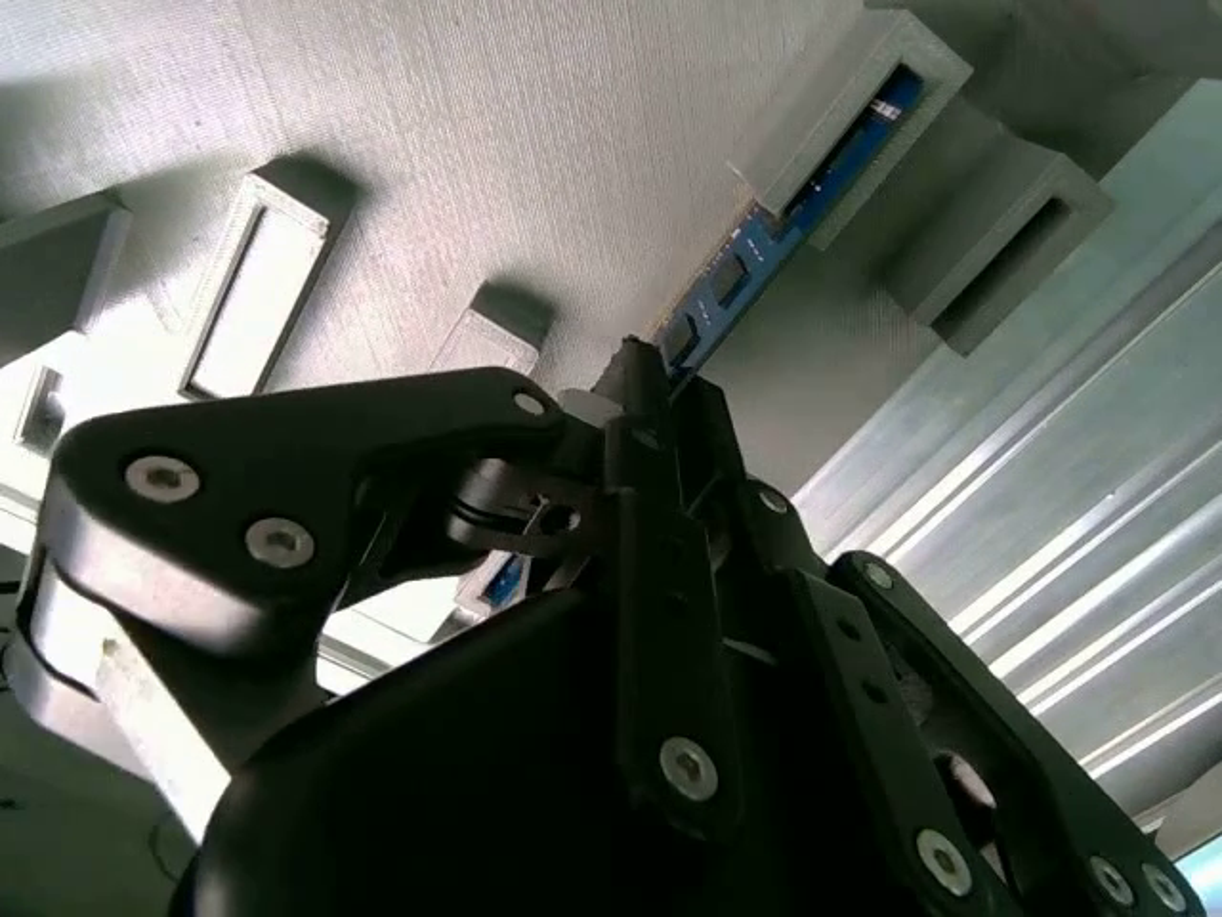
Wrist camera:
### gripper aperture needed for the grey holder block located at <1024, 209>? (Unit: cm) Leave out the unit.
2.3

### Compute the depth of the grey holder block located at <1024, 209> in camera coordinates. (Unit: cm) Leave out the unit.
12.7

